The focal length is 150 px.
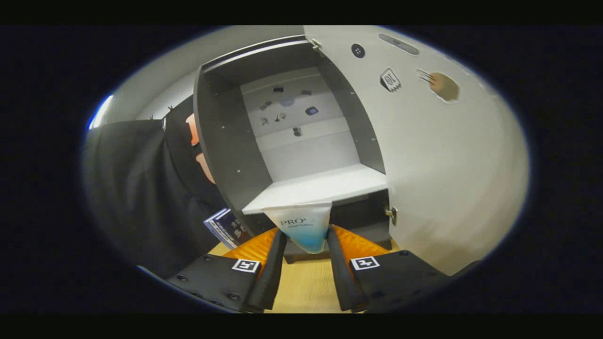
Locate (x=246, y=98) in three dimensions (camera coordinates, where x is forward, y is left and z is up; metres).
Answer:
(0.540, 0.248, 0.372)

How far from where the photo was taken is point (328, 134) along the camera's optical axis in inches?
22.73

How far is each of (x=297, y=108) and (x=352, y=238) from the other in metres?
0.57

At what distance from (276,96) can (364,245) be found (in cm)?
63.3

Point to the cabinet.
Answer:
(226,141)

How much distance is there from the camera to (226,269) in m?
0.07

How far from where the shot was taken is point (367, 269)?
0.07 metres

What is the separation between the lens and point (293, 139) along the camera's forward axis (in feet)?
1.92

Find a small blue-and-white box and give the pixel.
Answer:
(226,228)

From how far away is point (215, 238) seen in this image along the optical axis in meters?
0.90

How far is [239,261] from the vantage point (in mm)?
76

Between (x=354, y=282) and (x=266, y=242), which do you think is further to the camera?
(x=266, y=242)

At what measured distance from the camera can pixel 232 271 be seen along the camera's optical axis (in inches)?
2.56

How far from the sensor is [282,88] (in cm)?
53.0

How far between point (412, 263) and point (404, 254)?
1.2 centimetres

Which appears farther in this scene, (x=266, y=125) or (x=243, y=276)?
(x=266, y=125)

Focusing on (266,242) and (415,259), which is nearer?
(415,259)

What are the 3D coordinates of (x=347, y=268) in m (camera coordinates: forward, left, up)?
(0.076, -0.026, -0.065)

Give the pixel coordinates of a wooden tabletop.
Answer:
(306, 282)

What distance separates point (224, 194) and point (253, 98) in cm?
48.5
